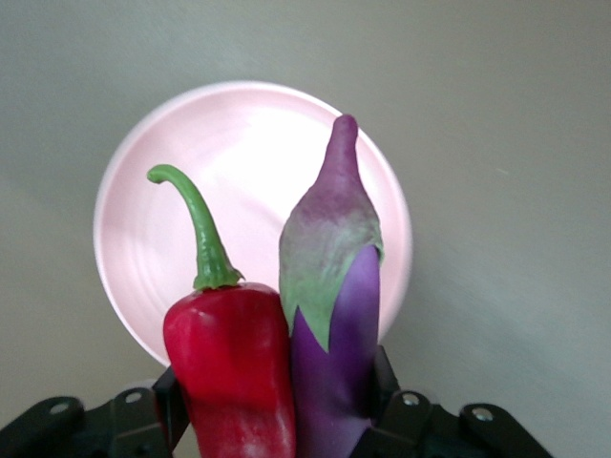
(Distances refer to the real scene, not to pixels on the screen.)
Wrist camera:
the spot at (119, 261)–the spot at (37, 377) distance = 0.123 m.
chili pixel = (229, 362)
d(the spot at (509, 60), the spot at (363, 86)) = 0.097 m.
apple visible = 0.
